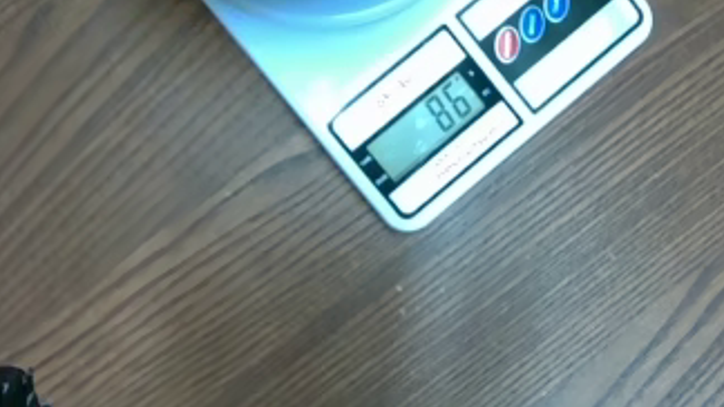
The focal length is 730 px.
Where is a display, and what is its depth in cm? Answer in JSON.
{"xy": [450, 106], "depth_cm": 31.6}
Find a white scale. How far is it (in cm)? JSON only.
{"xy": [430, 61], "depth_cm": 31.4}
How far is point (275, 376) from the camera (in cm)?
32.2
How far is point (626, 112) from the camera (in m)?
0.34
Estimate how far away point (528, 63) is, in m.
0.32
